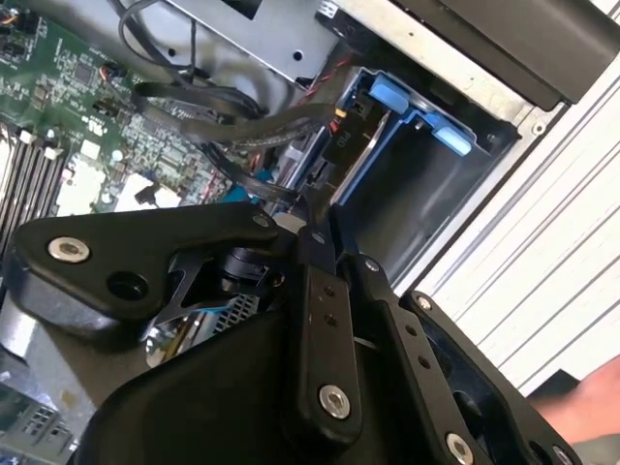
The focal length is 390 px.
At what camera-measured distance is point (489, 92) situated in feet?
0.462

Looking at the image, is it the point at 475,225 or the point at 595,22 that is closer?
the point at 595,22

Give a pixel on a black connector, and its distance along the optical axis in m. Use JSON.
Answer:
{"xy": [346, 136], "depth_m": 0.167}

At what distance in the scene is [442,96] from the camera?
15.1 centimetres

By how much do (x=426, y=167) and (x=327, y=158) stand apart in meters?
0.081

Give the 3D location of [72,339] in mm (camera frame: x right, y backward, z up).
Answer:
(-43, -69, -20)

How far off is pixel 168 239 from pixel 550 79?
0.462 feet

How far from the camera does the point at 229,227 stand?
0.347ft

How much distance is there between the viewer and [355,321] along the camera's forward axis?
0.108m

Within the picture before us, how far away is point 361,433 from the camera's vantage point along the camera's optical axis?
6.9 cm

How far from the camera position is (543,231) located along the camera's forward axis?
1.090 ft

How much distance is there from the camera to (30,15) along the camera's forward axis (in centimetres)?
26.9

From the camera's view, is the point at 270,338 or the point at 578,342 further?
the point at 578,342

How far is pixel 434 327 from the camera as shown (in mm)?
109

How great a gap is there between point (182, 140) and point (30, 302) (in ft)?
0.839

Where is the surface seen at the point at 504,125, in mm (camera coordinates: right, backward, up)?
(77, -150, 41)

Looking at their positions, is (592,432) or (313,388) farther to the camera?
(592,432)

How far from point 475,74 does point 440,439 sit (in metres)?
0.124
